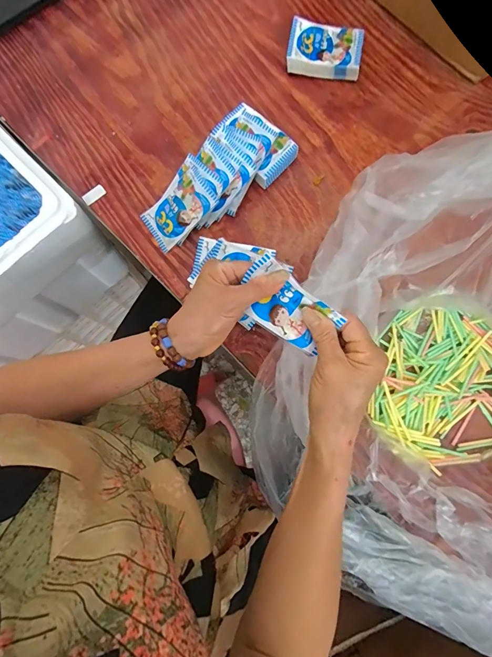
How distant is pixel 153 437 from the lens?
42.9 cm

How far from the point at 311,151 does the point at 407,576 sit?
1.780 feet

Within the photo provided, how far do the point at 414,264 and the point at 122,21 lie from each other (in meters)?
0.586

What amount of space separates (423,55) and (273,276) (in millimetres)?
510

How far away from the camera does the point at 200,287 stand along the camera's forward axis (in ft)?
1.092

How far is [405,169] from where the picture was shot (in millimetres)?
375

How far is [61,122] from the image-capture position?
51.9 centimetres

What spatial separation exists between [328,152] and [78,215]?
0.368 m

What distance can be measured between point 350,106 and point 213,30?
252 millimetres

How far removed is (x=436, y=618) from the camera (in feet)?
1.116

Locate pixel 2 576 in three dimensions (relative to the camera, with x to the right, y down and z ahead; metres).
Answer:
(-0.128, 0.130, 0.183)

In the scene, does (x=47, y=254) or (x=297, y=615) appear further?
(x=47, y=254)

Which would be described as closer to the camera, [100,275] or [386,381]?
[386,381]

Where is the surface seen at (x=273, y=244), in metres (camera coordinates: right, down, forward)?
(0.038, -0.117, 0.485)

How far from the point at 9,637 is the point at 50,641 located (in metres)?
0.018

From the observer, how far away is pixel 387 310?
0.461 m

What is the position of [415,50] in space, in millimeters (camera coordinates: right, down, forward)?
(267, -437, 549)

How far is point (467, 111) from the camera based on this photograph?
1.704 feet

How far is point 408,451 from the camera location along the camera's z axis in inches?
16.38

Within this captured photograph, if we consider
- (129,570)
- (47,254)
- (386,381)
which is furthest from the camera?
(47,254)

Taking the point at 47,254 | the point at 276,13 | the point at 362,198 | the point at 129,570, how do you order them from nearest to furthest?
1. the point at 129,570
2. the point at 362,198
3. the point at 47,254
4. the point at 276,13

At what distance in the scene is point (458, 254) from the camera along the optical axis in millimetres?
392

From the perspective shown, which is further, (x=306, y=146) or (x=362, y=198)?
(x=306, y=146)
